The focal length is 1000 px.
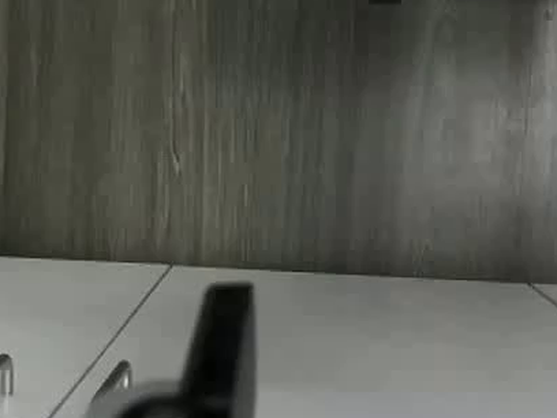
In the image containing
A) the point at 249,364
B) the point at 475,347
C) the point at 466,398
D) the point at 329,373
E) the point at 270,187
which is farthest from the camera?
the point at 270,187

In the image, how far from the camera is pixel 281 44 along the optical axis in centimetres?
132.6

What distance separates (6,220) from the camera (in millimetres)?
1360

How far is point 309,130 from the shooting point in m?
1.33

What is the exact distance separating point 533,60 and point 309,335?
0.61 meters

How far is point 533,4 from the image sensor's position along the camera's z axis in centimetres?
131.6

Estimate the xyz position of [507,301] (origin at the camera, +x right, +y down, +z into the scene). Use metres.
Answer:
(0.260, 0.105, 1.123)

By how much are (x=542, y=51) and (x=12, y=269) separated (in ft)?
2.40

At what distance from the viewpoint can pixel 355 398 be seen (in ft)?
2.31

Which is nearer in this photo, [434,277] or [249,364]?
[249,364]

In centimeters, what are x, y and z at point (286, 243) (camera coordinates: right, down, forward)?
(1.1, 4.7, 134.6)

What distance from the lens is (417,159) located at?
1.33 metres

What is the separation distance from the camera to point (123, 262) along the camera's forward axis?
135.7 centimetres

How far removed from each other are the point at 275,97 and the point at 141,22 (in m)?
0.20

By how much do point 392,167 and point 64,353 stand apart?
0.65m

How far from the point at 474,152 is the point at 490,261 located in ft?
0.49

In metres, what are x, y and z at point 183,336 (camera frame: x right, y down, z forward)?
(-0.081, 0.110, 0.871)

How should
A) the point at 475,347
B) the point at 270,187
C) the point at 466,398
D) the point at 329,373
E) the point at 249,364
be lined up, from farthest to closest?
1. the point at 270,187
2. the point at 475,347
3. the point at 329,373
4. the point at 466,398
5. the point at 249,364

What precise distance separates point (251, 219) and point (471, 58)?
363 mm

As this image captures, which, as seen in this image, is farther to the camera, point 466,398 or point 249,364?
point 466,398

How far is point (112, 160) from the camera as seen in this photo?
4.420 ft

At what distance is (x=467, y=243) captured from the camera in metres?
1.34

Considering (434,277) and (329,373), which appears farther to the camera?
(434,277)
